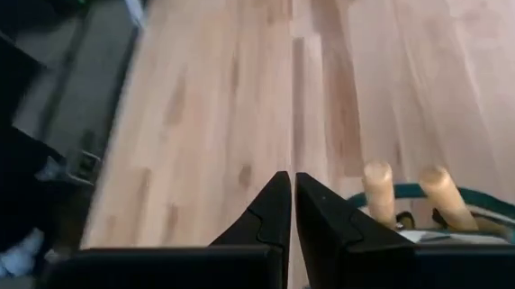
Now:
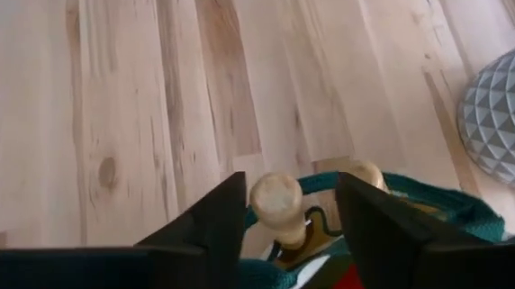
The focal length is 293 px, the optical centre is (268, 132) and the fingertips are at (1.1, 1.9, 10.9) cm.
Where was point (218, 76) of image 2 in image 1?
[334, 114]
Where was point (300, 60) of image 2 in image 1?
[405, 106]
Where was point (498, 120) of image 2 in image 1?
out of view
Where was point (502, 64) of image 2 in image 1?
out of view
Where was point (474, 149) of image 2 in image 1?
out of view
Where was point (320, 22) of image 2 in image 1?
[425, 75]
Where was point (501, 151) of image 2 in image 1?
out of view
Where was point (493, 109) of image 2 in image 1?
out of view
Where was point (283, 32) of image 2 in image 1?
[392, 84]
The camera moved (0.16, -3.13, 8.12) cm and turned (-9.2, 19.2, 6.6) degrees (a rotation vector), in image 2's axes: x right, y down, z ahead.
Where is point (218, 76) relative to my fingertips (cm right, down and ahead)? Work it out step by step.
In image 1: (334, 114)
Lens distortion: small, but the point shifts too little to triangulate reliably
Estimated depth ≈ 30.5 cm
Right of the camera = (x − centre x) × depth ÷ focal length = (218 − 268) × 30.5 ÷ 293 = -5.2 cm
Down from the camera = (y − centre y) × depth ÷ focal length = (76 − 132) × 30.5 ÷ 293 = -5.8 cm
Offset = (right, down, depth) − fingertips = (-5.2, -5.8, 30.5) − (1.1, 1.9, 10.9) = (-6.3, -7.7, 19.6) cm
Between the fingers? no
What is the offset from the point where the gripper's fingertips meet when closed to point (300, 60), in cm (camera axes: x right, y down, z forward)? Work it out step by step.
In image 1: (405, 106)
Lens distortion: small
With the camera's turn undone = (405, 106) rotated by (9.2, -19.2, -6.6) degrees = (294, 52)
Parallax in y = 52 − 60 = -8 px, too small to triangulate
Estimated depth ≈ 30.6 cm
Right of the camera = (x − centre x) × depth ÷ focal length = (300 − 268) × 30.6 ÷ 293 = 3.3 cm
Down from the camera = (y − centre y) × depth ÷ focal length = (60 − 132) × 30.6 ÷ 293 = -7.5 cm
Offset = (right, down, depth) − fingertips = (3.3, -7.5, 30.6) − (1.1, 1.9, 10.9) = (2.2, -9.4, 19.7) cm
Between the fingers? no
